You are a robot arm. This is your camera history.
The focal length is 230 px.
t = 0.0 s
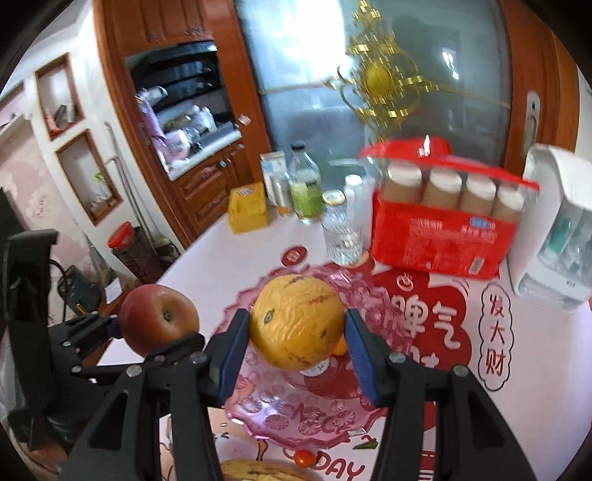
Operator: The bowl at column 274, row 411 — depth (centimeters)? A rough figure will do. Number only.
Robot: 25
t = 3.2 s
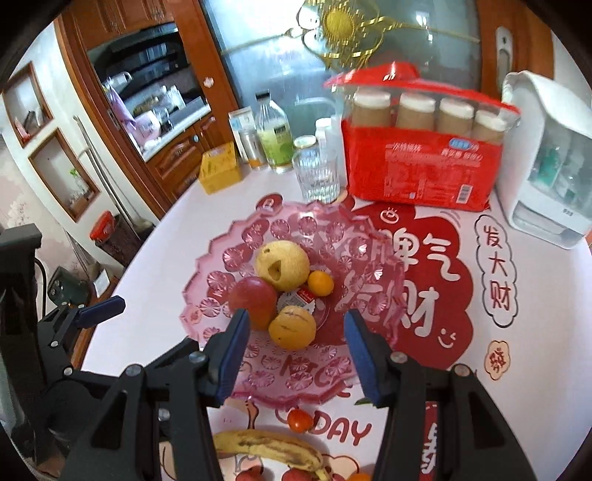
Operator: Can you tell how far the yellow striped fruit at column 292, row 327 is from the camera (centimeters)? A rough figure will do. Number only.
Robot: 24
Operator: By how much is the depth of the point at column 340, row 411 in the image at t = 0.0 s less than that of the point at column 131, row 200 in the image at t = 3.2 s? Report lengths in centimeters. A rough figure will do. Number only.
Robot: 95
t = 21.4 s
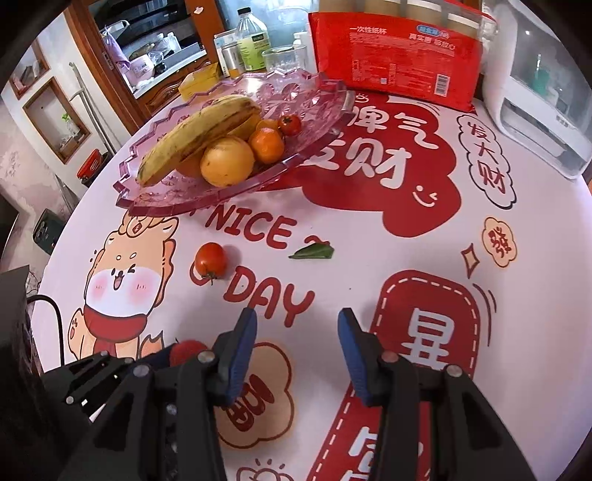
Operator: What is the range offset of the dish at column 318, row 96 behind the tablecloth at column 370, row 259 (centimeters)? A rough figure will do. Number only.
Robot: 5
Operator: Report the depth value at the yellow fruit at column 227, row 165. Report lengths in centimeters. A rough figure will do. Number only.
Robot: 19
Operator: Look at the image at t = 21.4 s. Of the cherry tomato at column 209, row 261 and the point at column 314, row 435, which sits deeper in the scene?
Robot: cherry tomato at column 209, row 261
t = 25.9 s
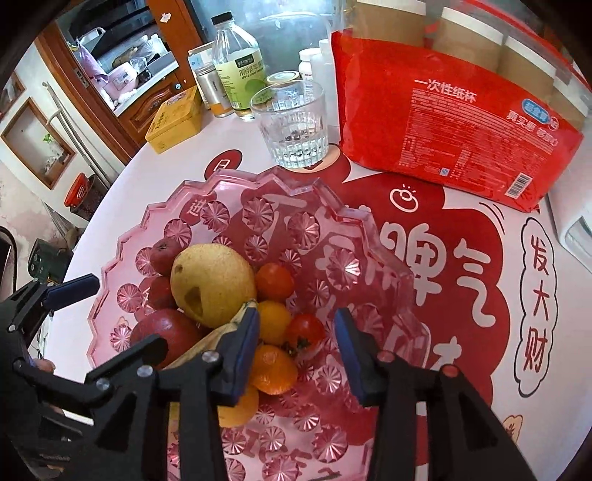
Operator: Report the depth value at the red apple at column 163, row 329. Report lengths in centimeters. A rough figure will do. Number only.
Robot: 14
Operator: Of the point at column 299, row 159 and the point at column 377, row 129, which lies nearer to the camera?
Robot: point at column 377, row 129
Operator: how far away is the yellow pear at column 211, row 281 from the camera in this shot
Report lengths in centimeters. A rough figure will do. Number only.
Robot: 15
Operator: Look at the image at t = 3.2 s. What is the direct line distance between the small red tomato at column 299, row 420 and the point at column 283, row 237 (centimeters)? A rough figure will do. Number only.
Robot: 26
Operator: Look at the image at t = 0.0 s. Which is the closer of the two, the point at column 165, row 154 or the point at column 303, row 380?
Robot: point at column 303, row 380
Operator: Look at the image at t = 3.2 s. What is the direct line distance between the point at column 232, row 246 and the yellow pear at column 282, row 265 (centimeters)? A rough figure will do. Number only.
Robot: 10
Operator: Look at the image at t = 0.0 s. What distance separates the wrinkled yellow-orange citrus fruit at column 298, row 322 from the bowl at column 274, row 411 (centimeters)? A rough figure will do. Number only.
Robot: 23
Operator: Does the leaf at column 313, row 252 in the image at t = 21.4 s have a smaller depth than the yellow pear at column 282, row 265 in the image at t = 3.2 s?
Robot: Yes
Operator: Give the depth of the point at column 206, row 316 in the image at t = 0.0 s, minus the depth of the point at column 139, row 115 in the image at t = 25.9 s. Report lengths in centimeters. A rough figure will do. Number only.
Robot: -41
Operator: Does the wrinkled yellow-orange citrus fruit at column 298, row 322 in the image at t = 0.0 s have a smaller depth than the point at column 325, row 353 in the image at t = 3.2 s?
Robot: Yes
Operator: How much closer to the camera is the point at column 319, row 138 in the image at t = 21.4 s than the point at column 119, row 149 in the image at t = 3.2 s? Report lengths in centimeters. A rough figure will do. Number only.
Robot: 65
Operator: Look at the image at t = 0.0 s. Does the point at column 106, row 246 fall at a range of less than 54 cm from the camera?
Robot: No
